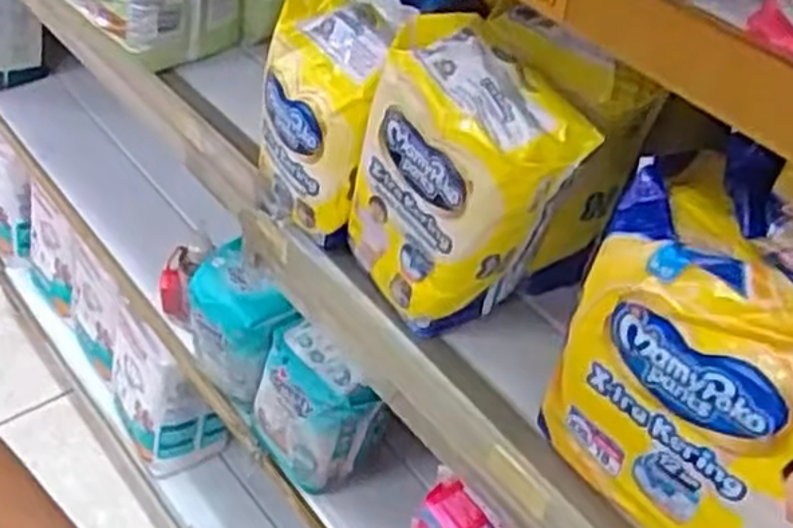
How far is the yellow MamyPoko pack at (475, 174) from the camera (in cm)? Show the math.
Endpoints: (525, 67), (383, 299)
Actual span: about 20.3 cm
Apparent span = sqrt((525 - 383)^2 + (299 - 67)^2) = 272 px
Focal length: about 900 px
Depth = focal length * actual span / apparent span = 900 * 20.3 / 272 = 67.2 cm
